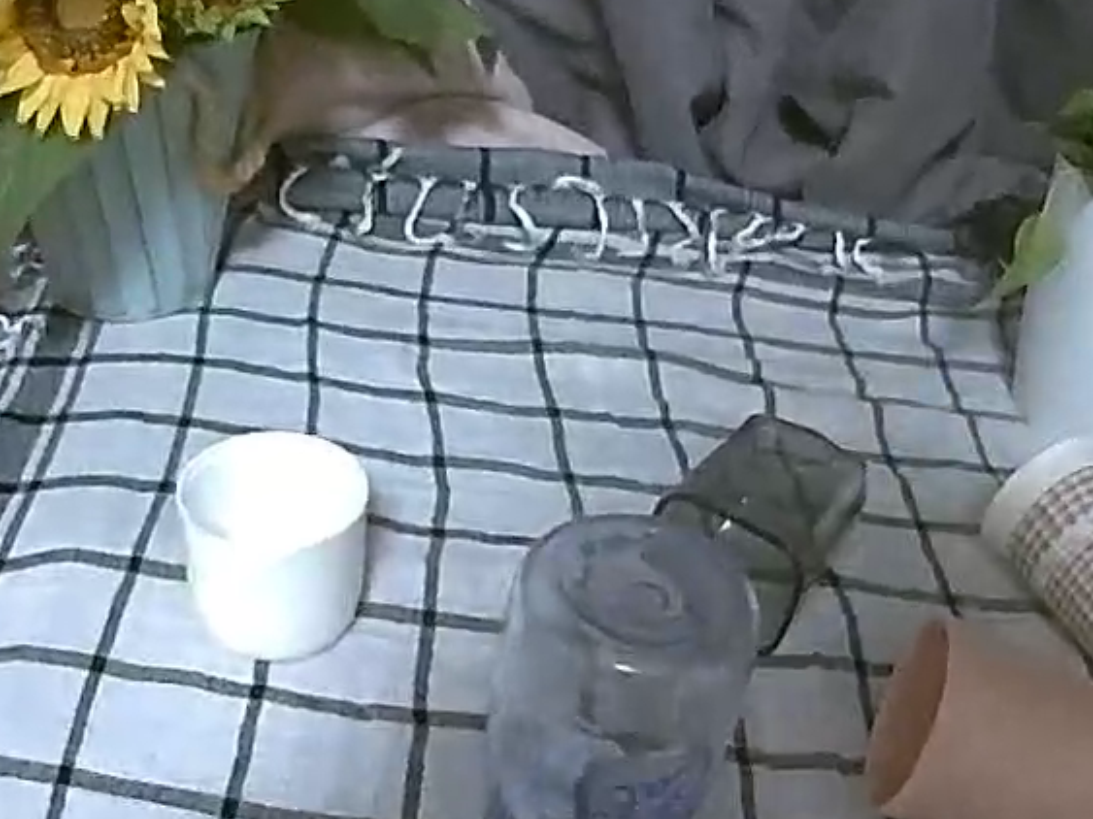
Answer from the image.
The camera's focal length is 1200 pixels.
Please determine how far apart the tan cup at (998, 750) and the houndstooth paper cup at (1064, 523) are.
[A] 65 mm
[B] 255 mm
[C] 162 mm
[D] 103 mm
C
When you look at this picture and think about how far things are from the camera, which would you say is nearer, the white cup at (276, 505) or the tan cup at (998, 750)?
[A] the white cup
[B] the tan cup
B
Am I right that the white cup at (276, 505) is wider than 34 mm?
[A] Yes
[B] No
A
